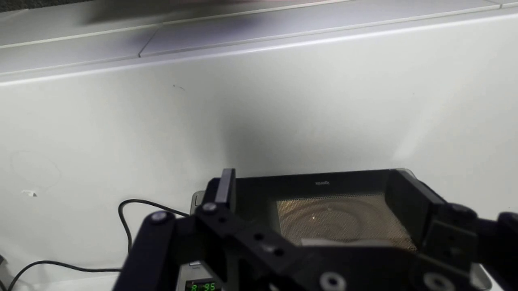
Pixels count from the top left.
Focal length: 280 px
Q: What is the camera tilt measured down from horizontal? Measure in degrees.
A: approx. 52 degrees
